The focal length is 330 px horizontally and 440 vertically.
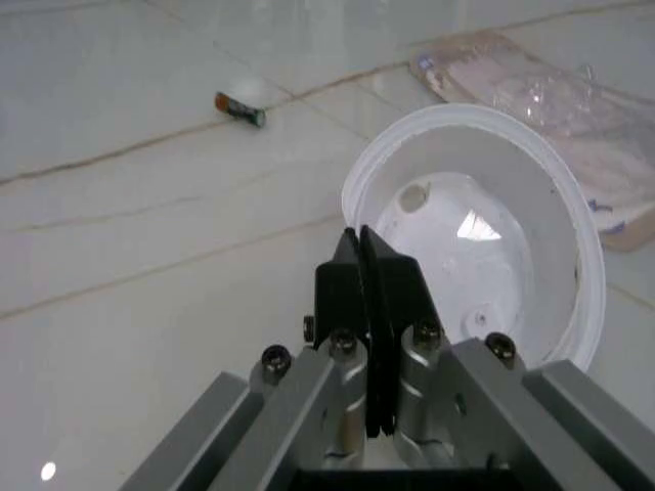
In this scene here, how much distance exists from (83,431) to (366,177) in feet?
0.492

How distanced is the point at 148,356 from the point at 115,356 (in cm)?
1.6

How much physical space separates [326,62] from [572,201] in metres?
0.221

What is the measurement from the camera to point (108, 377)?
0.148 meters

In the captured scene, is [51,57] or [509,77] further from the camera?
[51,57]

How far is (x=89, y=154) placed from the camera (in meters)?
0.241

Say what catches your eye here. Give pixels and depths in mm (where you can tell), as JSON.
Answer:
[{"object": "white round lid", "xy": [491, 235], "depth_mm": 165}, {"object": "clear flat plastic package", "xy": [541, 92]}]

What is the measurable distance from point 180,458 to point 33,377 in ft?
0.442

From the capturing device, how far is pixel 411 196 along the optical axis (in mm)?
176

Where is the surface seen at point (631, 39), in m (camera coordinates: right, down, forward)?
(0.284, -0.142, 0.300)

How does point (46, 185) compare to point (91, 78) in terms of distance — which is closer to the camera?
point (46, 185)

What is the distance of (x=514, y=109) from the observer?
23.6 cm

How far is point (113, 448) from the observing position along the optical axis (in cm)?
13.2

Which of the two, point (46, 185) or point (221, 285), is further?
point (46, 185)

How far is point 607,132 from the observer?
214 millimetres

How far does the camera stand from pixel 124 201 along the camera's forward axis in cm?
21.2

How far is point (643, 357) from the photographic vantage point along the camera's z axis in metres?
0.139

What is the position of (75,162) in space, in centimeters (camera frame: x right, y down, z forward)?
(-17.9, -4.5, 23.8)
